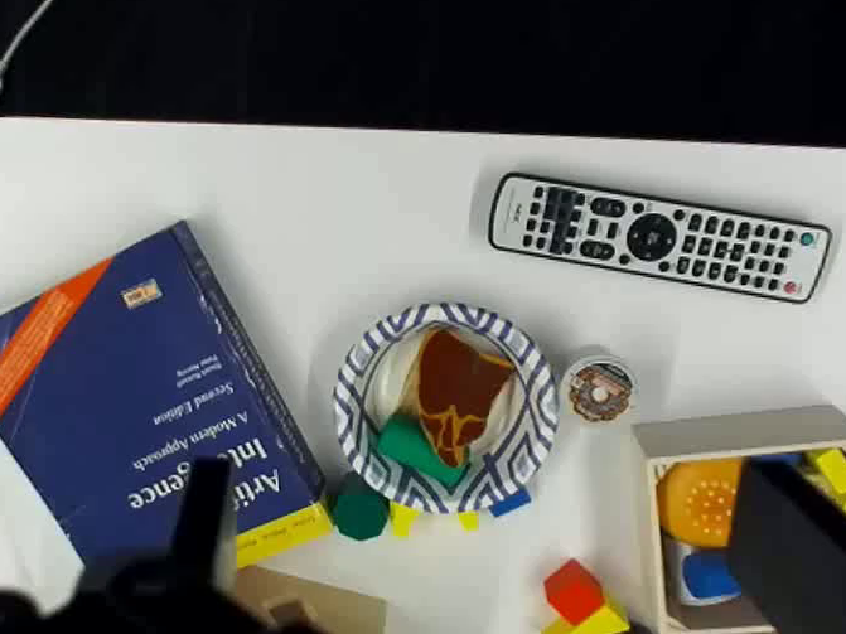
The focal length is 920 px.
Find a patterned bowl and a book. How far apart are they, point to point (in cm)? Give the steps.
Patterned bowl: at (513, 445), depth ~ 63.3 cm
Book: at (115, 376), depth ~ 63.9 cm
Gap in the image plane ~ 27.8 cm
Depth gap = 63.9 - 63.3 = 0.6 cm
Distance = sqrt(gap in the image plane**2 + depth gap**2) = sqrt(27.8**2 + 0.6**2) = 27.8 cm
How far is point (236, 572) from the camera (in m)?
0.703
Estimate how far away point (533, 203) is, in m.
0.593
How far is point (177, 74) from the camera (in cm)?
137.4
